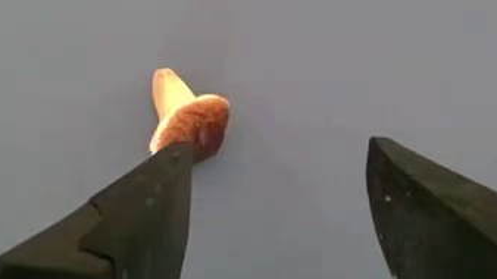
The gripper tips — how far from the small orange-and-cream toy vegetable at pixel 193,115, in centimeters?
4.1 cm

